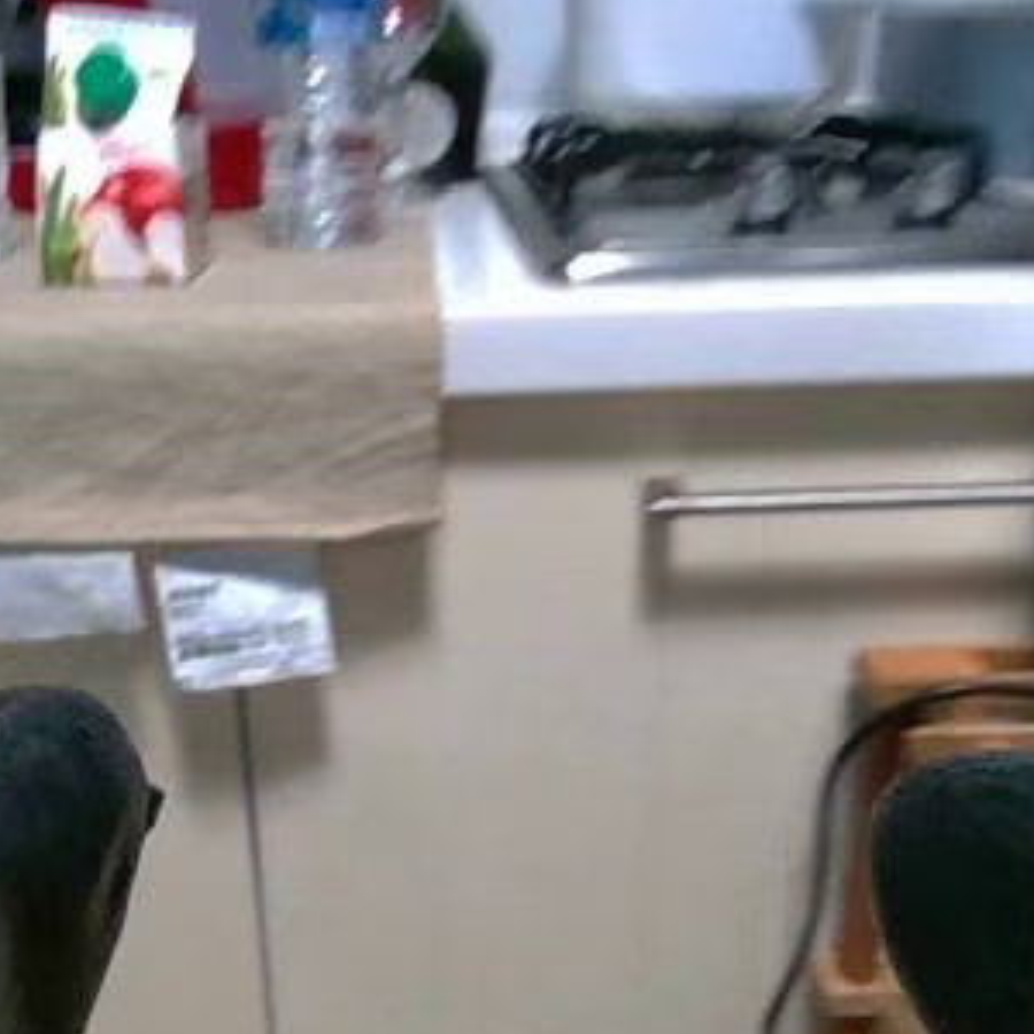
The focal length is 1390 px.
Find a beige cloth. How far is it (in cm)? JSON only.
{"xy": [260, 398], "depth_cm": 55.3}
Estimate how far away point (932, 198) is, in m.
0.603
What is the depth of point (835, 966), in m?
0.669
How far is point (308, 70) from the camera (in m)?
0.654
